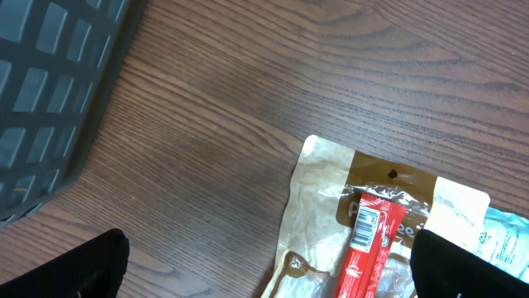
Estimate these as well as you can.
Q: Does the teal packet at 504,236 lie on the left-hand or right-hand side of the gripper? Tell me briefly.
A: My answer: right.
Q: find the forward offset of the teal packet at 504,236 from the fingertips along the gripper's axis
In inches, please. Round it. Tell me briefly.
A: Something like 4 inches.
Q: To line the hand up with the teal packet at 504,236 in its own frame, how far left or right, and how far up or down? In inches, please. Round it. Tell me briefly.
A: Move 8 inches to the right and 3 inches down.
